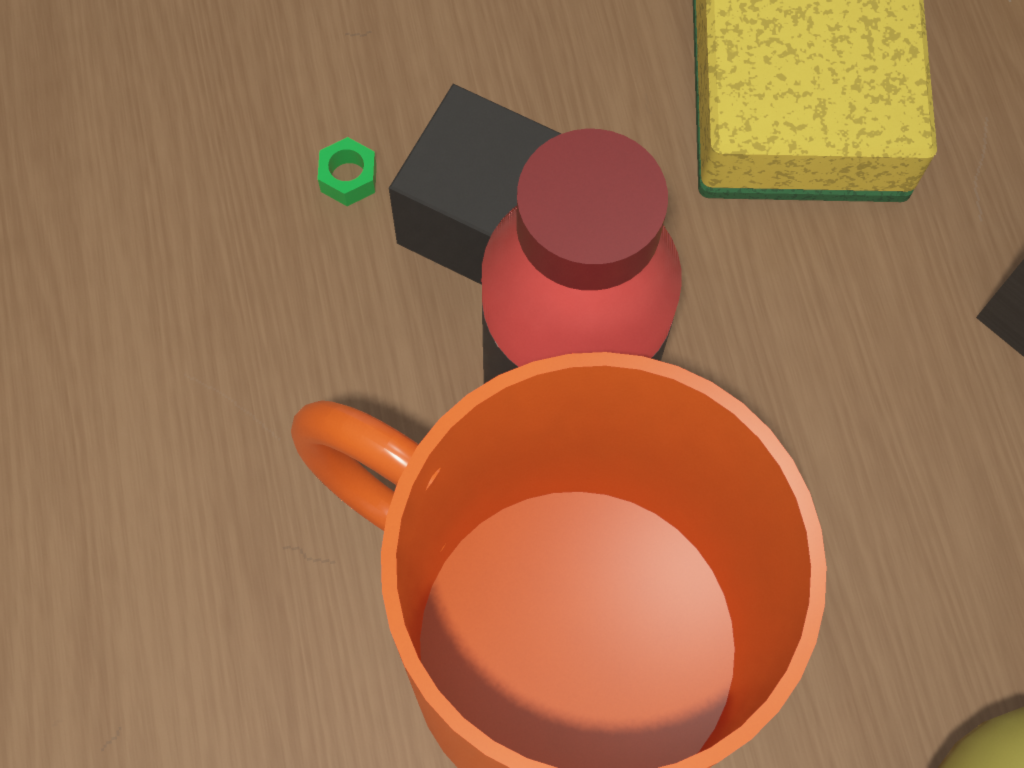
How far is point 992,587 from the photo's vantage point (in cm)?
39.1

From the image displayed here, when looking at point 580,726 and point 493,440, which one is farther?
point 580,726

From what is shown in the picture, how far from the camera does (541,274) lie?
0.986 ft

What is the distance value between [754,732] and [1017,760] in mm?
84

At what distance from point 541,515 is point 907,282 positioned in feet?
0.42

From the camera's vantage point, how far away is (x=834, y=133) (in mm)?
403

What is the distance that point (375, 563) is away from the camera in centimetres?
39.1

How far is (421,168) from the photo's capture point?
15.39 inches

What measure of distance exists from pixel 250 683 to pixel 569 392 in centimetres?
12.8

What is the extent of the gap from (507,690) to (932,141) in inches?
7.46

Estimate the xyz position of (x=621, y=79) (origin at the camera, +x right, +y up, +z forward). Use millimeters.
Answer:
(33, 93, 443)

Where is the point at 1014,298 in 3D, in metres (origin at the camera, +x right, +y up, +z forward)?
(0.136, 0.023, 0.395)

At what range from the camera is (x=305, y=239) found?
1.389 feet

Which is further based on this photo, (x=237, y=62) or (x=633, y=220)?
(x=237, y=62)

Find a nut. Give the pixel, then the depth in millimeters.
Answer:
(345, 156), 428 millimeters

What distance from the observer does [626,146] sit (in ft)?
0.96

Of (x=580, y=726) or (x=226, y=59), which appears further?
(x=226, y=59)

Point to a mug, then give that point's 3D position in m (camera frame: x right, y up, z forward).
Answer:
(587,563), at (0.020, -0.048, 0.388)

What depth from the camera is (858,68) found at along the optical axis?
41.0 centimetres
